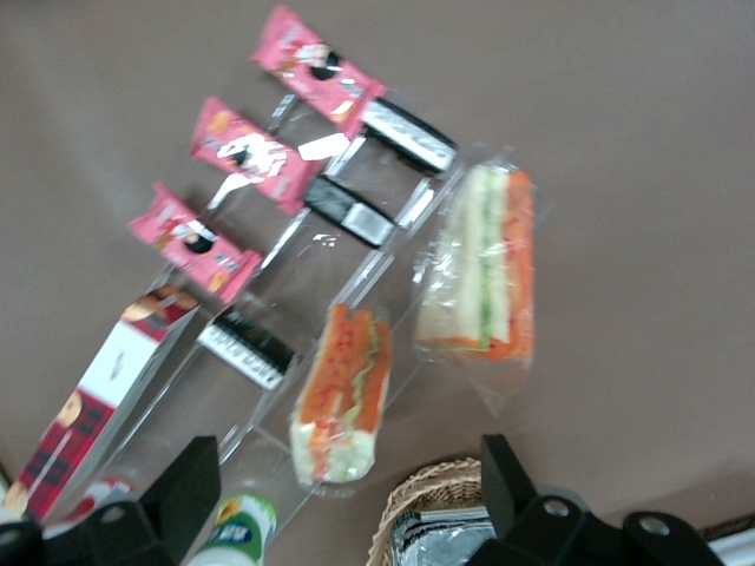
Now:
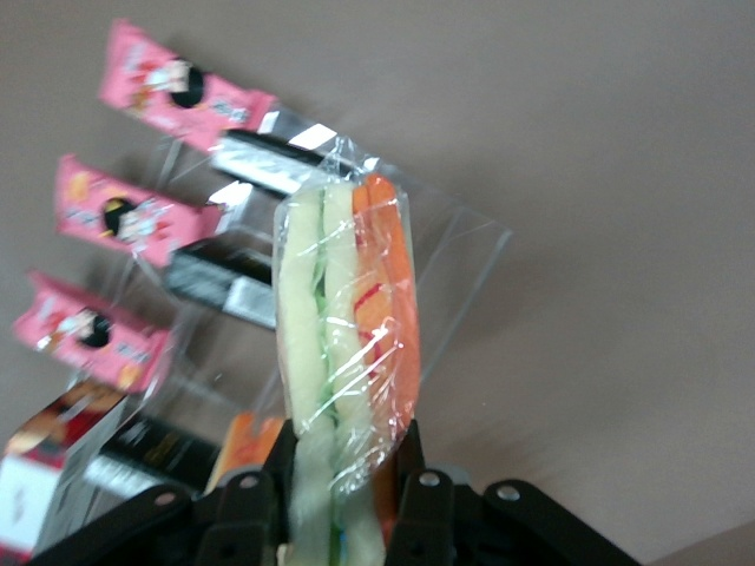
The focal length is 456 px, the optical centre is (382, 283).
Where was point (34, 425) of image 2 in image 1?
[144, 302]
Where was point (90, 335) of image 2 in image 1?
[195, 241]
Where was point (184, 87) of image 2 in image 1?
[322, 65]
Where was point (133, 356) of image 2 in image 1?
[226, 265]
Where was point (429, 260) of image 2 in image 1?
hidden
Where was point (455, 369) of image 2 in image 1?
hidden
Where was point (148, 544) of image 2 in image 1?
on the gripper
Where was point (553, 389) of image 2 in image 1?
[542, 359]
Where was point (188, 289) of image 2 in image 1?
[318, 204]
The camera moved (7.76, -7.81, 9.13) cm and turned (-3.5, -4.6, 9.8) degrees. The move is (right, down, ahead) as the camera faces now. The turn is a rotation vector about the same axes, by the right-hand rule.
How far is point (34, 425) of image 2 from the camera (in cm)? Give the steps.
Same point in image 1: (144, 302)
Lens distortion: small
Corrected for the turn = (144, 302) rotated by (3.5, 4.6, -9.8) degrees = (193, 310)
Parallax in x = 193 - 34 = 159 px
Pixels from centre = 193 - 382 = -189 px
Depth = (focal length · move right - pixels from centre · move ahead) / parallax = (456 · 7.76 - (-189) · 9.13) / 159 = (3538.56 - (-1725.57)) / 159 = 5264.13 / 159 = 33.1 cm
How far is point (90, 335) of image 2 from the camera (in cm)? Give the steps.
Same point in image 1: (195, 241)
Lens distortion: small
Corrected for the turn = (195, 241) rotated by (3.5, 4.6, -9.8) degrees = (229, 243)
Parallax in x = 229 - 90 = 139 px
Pixels from centre = 229 - 382 = -153 px
Depth = (focal length · move right - pixels from centre · move ahead) / parallax = (456 · 7.76 - (-153) · 9.13) / 139 = (3538.56 - (-1396.89)) / 139 = 4935.45 / 139 = 35.5 cm
